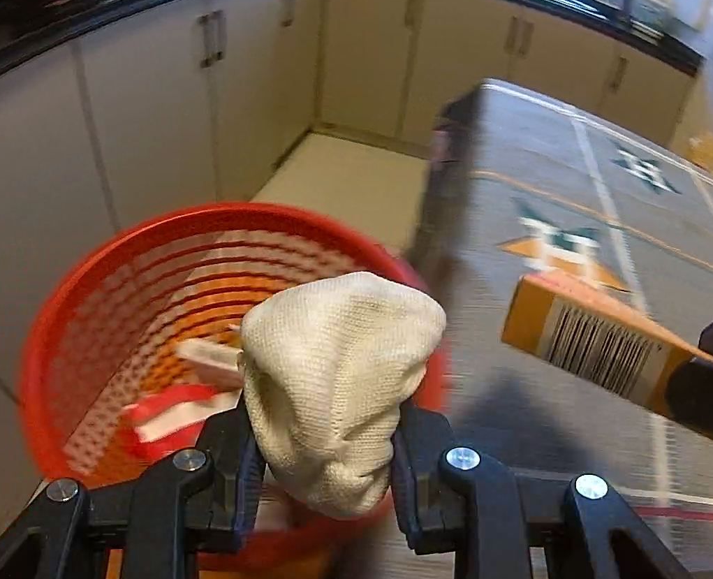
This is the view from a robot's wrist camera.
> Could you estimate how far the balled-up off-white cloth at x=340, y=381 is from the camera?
0.09 m.
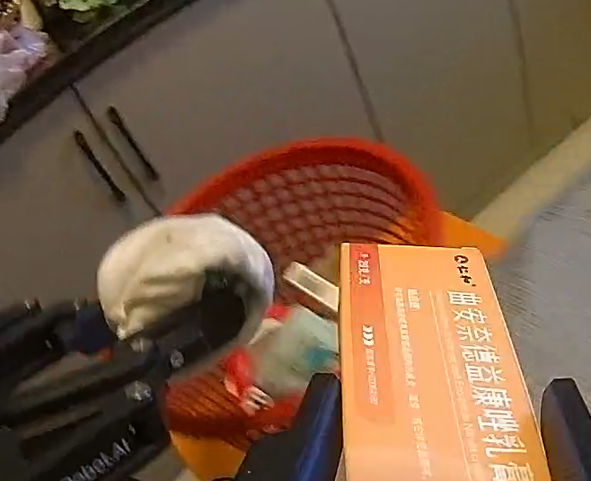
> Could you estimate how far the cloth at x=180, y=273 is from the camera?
0.18 m.
